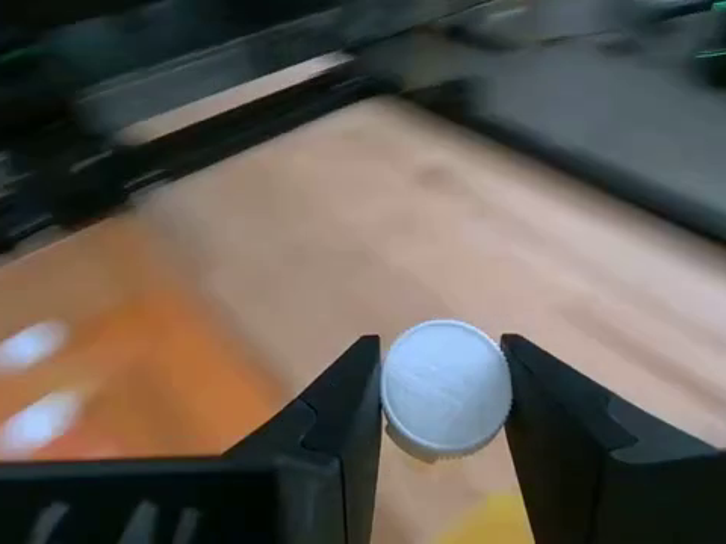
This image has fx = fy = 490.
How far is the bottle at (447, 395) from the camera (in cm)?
8.9
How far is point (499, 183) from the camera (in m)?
0.483
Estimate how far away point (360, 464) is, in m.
0.073
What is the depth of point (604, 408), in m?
0.070
